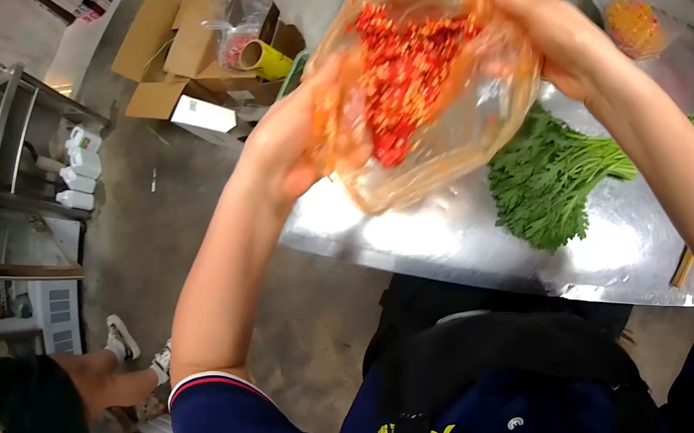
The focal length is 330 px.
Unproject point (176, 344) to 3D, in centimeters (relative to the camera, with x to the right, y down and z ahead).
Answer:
(-15.7, 11.6, 25.4)

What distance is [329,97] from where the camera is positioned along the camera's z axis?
0.223 m

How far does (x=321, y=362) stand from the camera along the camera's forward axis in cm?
115.3

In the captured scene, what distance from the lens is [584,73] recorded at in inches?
6.20

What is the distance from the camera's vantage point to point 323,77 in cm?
22.9

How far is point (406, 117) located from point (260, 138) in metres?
0.109

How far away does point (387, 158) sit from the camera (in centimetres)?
25.8

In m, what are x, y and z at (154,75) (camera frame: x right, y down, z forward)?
(-0.852, -0.563, 1.144)

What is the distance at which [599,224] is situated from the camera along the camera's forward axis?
44.9 cm

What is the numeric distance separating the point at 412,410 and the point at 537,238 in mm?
271

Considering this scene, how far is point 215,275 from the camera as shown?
240mm

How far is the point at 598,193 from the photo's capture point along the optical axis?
372 mm

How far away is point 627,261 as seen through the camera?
0.367 meters

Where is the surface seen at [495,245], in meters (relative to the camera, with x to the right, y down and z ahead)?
(0.191, 0.040, 0.400)
